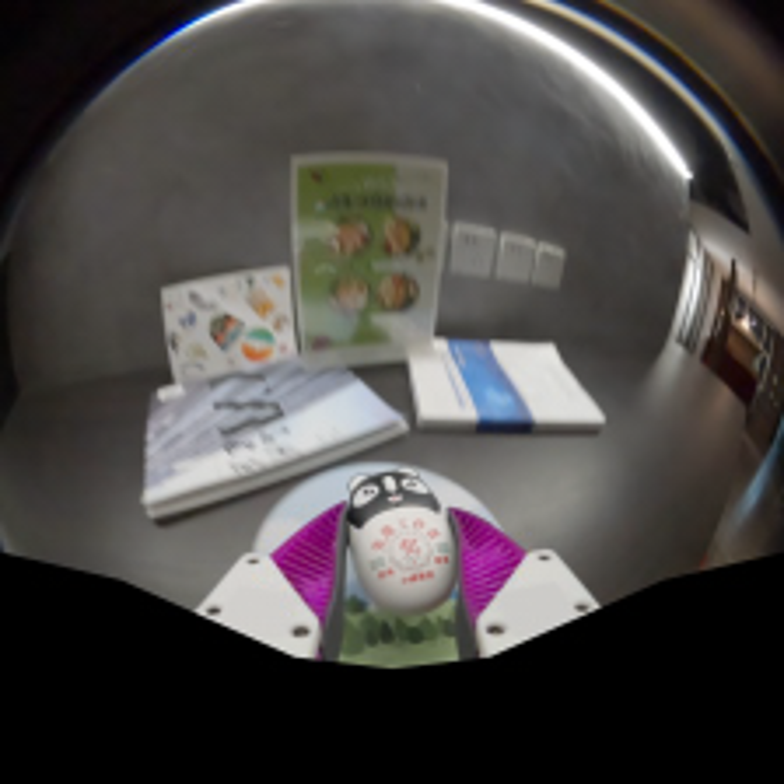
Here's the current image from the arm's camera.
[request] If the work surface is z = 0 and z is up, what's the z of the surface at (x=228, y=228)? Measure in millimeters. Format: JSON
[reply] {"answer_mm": 226}
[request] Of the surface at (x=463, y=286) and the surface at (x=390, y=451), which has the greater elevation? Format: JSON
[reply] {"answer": "surface at (x=463, y=286)"}
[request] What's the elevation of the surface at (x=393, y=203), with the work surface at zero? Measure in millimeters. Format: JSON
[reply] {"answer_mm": 256}
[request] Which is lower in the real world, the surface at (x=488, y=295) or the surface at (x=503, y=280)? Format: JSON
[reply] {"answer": "surface at (x=488, y=295)"}
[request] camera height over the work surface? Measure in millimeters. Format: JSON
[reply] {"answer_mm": 240}
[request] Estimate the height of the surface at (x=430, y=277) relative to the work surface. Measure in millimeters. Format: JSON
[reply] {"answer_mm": 149}
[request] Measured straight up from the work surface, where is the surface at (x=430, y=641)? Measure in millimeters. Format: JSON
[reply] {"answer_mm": 0}
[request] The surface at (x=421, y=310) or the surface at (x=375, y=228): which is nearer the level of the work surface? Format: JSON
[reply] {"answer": "surface at (x=421, y=310)"}
